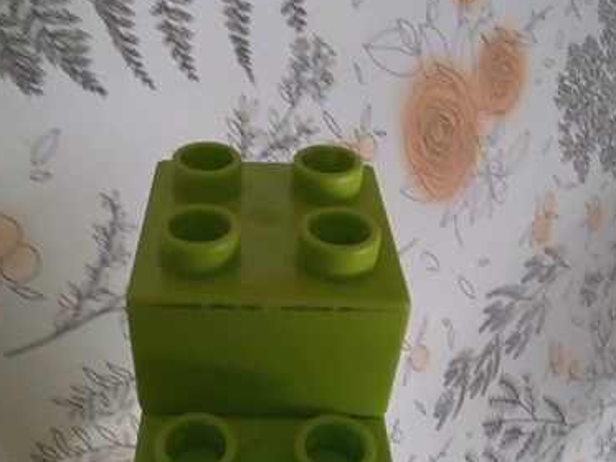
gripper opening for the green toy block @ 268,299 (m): 0.033
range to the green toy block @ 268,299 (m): 0.076
